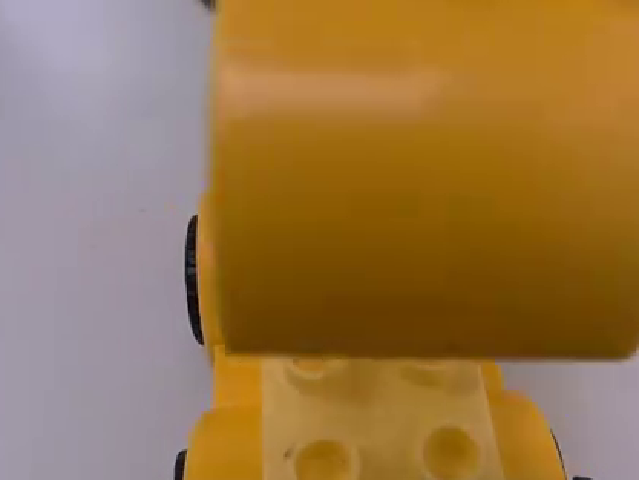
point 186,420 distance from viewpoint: 12.0 centimeters
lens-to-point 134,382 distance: 12.6 centimeters
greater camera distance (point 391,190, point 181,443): Point 181,443
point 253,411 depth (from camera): 8.1 centimeters
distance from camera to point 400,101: 3.8 centimeters
